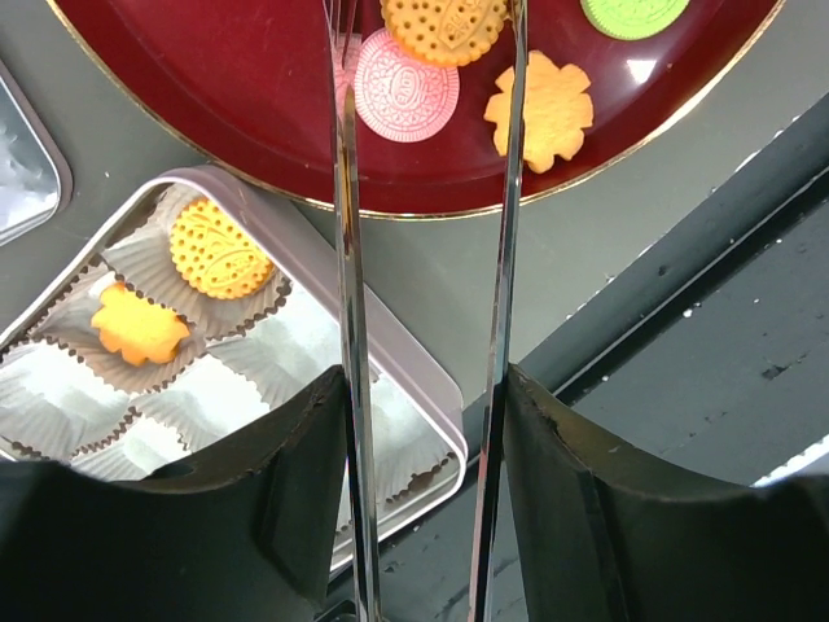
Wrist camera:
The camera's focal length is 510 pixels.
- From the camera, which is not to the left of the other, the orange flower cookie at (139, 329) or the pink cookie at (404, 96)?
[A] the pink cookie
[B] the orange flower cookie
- [A]
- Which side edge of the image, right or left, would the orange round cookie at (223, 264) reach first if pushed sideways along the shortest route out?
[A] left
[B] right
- [A]
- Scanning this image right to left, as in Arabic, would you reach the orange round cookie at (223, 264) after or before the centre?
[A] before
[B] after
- [B]
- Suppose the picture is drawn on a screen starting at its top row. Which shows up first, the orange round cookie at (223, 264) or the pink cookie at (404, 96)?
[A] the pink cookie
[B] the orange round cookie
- [A]
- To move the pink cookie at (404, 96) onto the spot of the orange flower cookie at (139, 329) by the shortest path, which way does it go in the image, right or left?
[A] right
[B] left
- [B]
